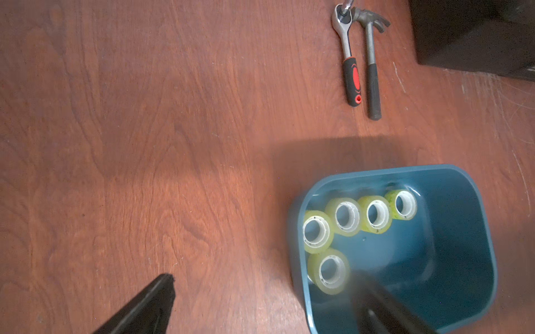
What is the up/down distance the TCP must travel in the tool frame to align with the hammer near (370, 20)? A rough figure will do.
up: 15 centimeters
left or right to line up w/ the hammer near (370, 20)?
right
What advance is still needed to bring the fingertips level with the hammer near (370, 20)? A rough figure will do.
30 centimeters
